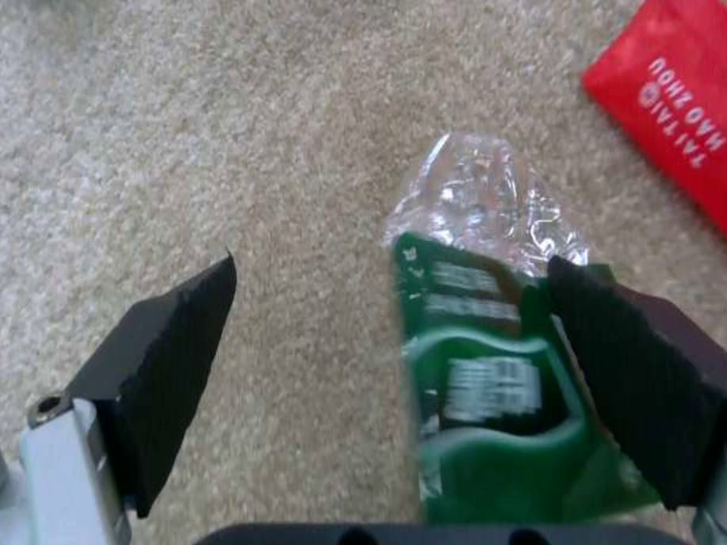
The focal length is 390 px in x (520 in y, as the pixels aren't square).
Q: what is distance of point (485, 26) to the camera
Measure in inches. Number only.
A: 6.4
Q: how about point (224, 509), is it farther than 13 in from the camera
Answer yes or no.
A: no
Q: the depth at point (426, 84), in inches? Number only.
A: 6.3
